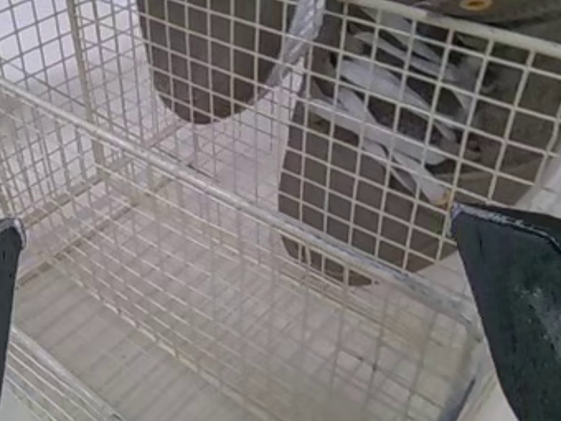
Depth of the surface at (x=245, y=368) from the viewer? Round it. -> about 13 inches
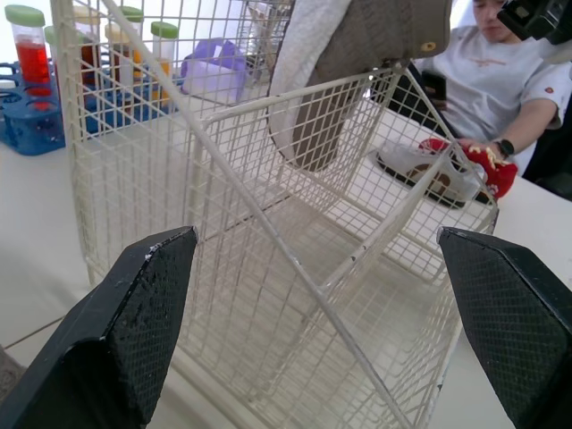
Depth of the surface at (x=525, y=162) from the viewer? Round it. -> about 42 inches
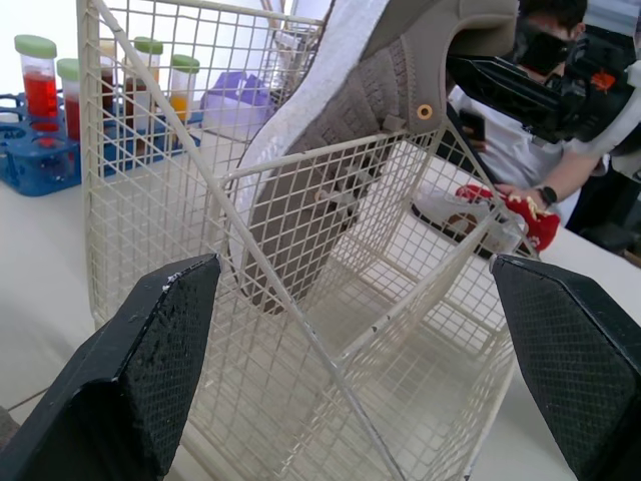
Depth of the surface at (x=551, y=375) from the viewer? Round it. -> about 3 inches
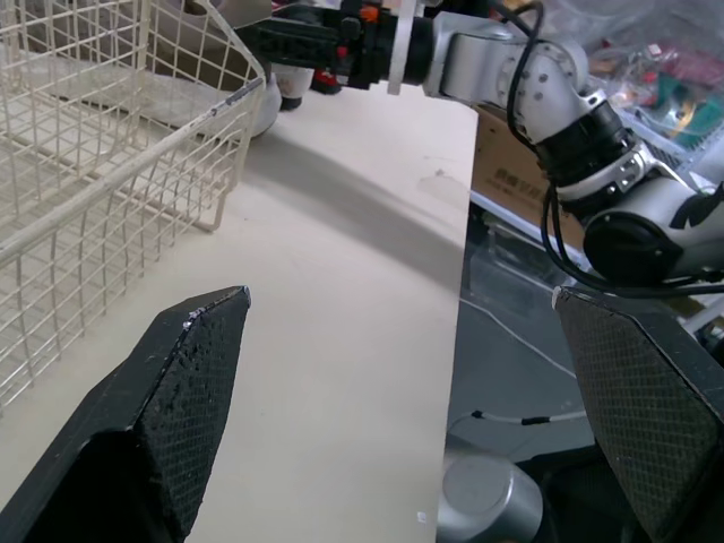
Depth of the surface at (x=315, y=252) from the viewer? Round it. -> about 13 inches
